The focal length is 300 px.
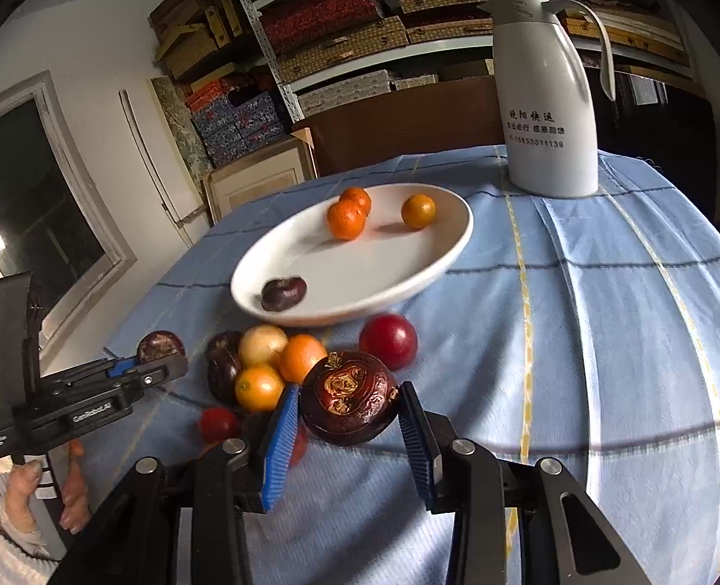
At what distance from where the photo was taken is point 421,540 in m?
0.105

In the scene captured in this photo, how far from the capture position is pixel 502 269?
24.5cm

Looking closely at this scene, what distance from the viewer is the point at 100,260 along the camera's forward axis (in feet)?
3.229

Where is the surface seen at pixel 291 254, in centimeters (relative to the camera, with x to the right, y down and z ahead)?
(-8.5, -4.9, 37.2)

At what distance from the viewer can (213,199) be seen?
4.558ft

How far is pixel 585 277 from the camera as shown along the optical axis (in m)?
0.203

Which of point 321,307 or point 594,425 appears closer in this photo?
point 594,425

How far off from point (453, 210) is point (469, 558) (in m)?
0.306

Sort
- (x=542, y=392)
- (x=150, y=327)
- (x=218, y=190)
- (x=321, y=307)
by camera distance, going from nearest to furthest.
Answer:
(x=542, y=392) < (x=321, y=307) < (x=150, y=327) < (x=218, y=190)

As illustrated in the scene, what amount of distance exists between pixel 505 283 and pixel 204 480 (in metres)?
0.242

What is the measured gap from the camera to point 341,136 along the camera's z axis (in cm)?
113.5

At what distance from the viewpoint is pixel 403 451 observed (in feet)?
0.495

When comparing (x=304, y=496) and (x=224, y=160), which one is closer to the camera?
(x=304, y=496)

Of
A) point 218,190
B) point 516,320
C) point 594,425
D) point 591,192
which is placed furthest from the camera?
point 218,190

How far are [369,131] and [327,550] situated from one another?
1.256m

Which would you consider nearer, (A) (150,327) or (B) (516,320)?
(B) (516,320)

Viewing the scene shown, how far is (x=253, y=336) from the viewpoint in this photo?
222mm

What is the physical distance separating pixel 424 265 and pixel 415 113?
1000 millimetres

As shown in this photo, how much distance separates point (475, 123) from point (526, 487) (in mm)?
1196

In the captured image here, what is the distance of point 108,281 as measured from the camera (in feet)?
3.230

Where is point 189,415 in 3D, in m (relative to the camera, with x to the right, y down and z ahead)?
(-0.149, 0.105, 0.216)

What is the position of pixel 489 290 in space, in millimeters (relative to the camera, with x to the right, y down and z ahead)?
(105, -3, 229)

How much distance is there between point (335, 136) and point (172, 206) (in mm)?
874
